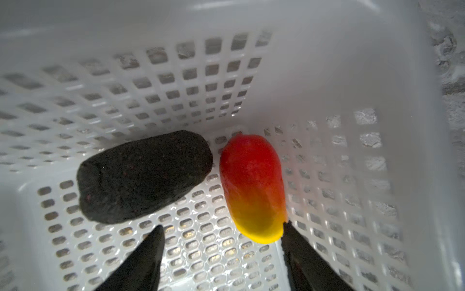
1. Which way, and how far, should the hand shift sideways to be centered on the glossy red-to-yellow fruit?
0.7 inches right
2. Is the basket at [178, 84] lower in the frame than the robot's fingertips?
no
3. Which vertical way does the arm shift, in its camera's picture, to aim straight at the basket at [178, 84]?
up
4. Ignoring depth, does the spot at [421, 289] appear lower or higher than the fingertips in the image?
lower
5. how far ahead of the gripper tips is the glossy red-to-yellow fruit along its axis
around 1.0 inches
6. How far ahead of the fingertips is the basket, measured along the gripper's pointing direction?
around 0.7 inches
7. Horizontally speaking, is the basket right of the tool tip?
no
